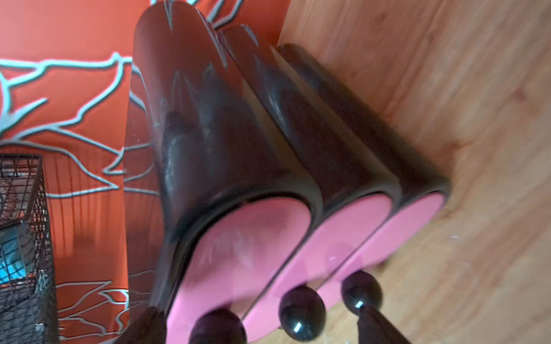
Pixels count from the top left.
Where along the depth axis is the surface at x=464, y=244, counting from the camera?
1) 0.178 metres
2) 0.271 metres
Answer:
1
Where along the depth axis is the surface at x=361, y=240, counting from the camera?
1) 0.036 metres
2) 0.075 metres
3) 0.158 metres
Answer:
3
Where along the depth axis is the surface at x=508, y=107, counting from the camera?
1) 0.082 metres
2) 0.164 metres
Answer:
2
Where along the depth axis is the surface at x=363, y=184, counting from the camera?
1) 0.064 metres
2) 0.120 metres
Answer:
2
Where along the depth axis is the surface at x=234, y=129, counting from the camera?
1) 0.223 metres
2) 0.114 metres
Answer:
2
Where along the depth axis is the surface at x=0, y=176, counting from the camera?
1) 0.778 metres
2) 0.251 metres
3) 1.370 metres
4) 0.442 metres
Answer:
2
